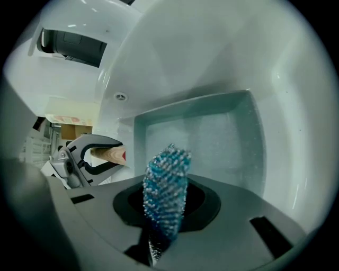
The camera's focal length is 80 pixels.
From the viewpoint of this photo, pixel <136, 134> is 14.7 centimetres away.
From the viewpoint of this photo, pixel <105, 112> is 16.7 centimetres away.
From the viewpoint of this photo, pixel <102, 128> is 25.5 centimetres away.
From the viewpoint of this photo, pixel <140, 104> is 15.1 centimetres away.
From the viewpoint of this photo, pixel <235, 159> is 9.8 centimetres away.
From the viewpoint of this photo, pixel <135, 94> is 12.3 centimetres away.
